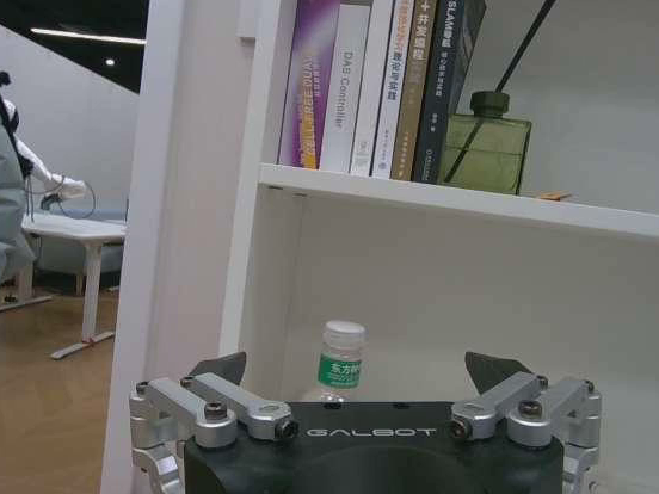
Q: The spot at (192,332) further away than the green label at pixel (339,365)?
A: Yes
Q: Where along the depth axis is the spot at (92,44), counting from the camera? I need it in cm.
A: 481.9 cm
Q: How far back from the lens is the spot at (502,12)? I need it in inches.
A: 24.0 in
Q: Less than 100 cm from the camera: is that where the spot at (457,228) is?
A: Yes
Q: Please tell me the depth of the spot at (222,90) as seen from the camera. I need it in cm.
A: 67.0 cm
